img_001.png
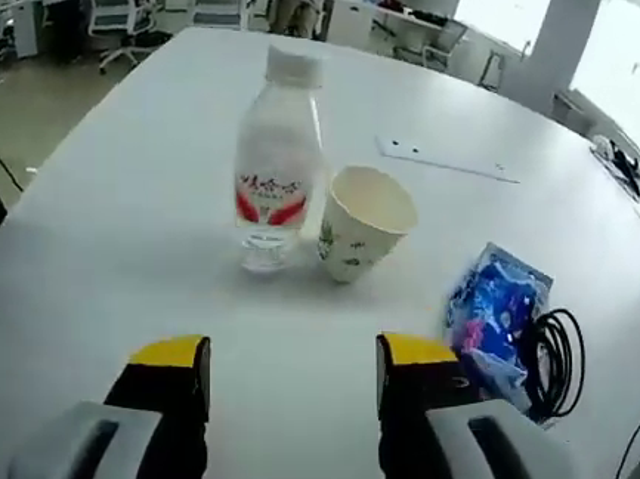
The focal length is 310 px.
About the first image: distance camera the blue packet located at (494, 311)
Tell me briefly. Depth: 25.2 centimeters.
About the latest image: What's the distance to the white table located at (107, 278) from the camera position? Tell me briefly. Close to 21.3 centimeters.
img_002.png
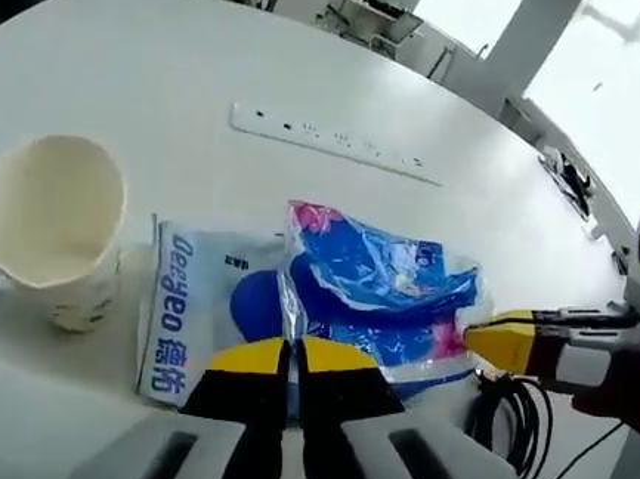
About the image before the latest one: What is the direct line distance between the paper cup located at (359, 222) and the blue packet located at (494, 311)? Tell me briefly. Roughly 16.4 centimeters.
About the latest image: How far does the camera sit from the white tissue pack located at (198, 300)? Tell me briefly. About 15.8 centimeters from the camera.
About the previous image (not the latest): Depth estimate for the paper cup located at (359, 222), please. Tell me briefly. 20.7 centimeters, roughly.
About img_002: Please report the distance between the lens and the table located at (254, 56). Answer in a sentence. That's 41.9 centimeters.
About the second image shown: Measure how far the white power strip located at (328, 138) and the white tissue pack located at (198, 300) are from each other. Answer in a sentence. That's roughly 25.8 centimeters.
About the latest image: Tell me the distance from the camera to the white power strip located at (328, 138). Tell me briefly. Roughly 35.2 centimeters.
